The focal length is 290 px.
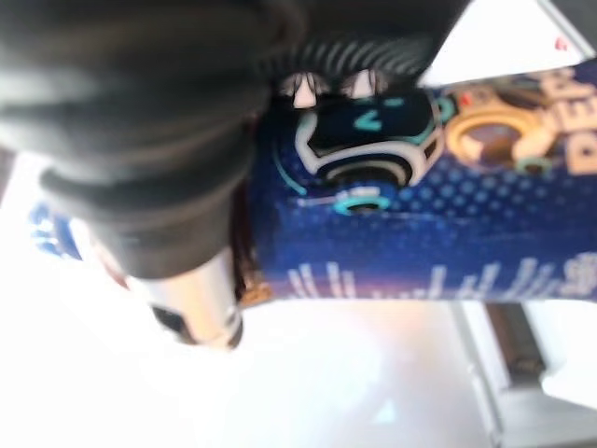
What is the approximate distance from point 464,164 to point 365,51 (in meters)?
0.035

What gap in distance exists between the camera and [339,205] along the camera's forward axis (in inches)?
2.93

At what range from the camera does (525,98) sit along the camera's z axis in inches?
2.69

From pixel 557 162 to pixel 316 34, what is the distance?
60 mm

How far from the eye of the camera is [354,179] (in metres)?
0.073

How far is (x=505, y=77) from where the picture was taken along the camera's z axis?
7.4cm

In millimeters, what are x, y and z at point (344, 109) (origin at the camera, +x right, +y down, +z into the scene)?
(15, -33, 75)

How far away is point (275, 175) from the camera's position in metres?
0.077

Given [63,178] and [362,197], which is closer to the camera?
[63,178]

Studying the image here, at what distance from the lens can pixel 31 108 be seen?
44 millimetres

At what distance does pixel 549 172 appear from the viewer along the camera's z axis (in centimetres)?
6.6

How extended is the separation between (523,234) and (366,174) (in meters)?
0.038

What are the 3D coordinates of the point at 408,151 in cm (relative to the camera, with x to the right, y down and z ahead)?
(3.0, -2.1, 7.1)

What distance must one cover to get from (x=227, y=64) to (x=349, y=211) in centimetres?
4.2

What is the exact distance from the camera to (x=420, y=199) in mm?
72

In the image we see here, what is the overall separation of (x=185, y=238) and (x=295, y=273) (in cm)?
3.2

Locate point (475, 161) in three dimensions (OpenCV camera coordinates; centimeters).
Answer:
(4.5, -1.8, 7.0)

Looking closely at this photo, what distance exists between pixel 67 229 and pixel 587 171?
0.449ft

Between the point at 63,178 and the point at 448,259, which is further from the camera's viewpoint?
the point at 448,259

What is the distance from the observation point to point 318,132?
0.245 ft
